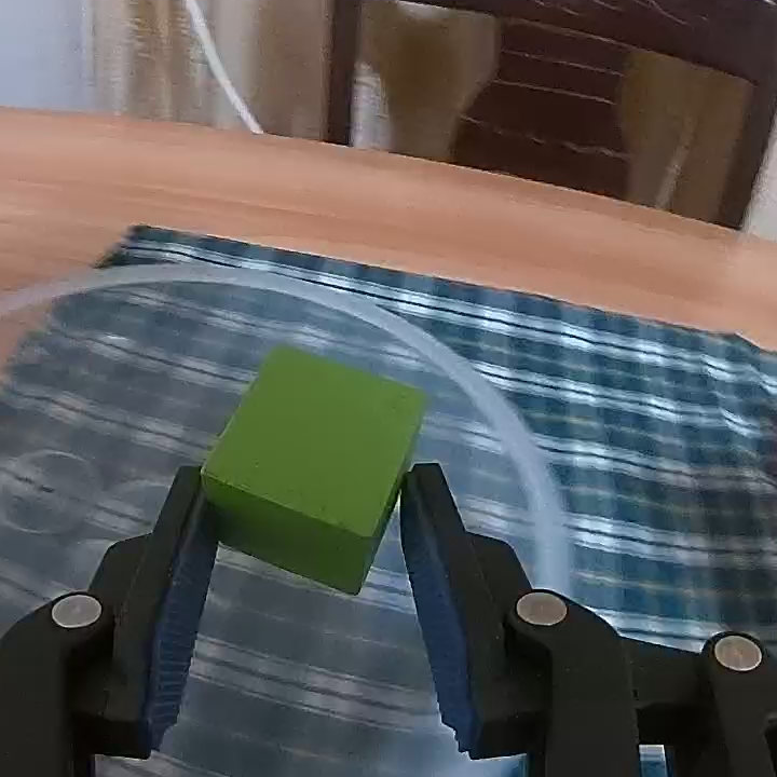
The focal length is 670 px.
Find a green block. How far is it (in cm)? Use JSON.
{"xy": [301, 475], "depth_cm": 10.6}
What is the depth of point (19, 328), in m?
0.25
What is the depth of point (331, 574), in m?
0.11
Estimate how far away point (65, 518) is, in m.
0.19
